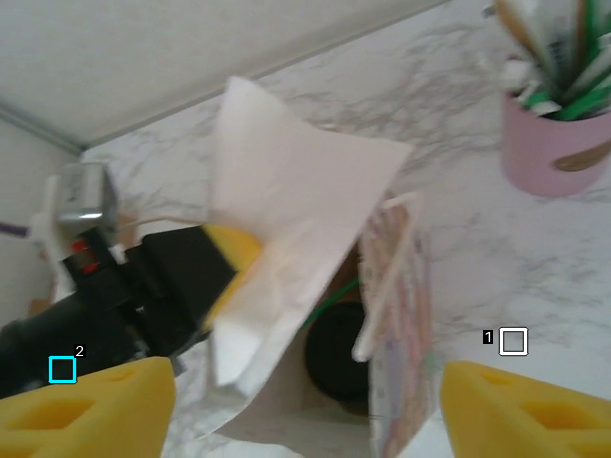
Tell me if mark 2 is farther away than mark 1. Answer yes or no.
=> No.
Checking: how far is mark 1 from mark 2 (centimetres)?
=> 40.5 centimetres.
